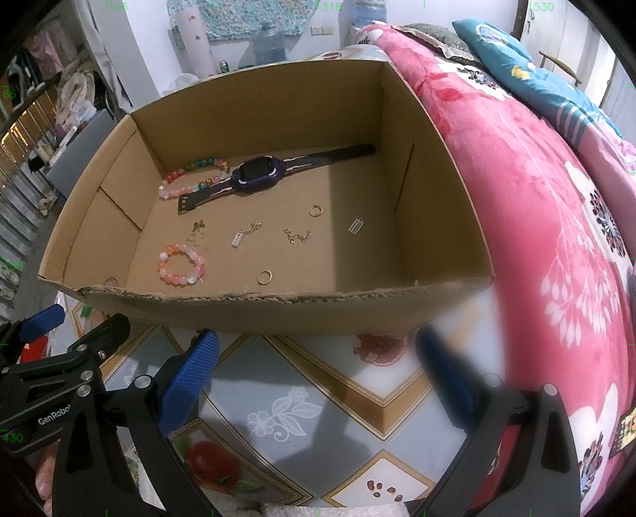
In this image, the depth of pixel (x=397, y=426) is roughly 14.9 cm.
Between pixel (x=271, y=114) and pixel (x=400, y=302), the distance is 24.1 cm.
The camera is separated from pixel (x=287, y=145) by 26.8 cm.
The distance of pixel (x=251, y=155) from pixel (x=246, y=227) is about 11.0 cm.
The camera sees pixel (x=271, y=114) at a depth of 22.9 cm.
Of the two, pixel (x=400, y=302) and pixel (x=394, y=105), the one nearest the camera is pixel (x=400, y=302).
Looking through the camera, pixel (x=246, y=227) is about 23.1 cm away.
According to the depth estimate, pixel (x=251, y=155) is 27.6 cm from the camera.
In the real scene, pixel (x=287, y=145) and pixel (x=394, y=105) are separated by 13.9 cm, point to point.
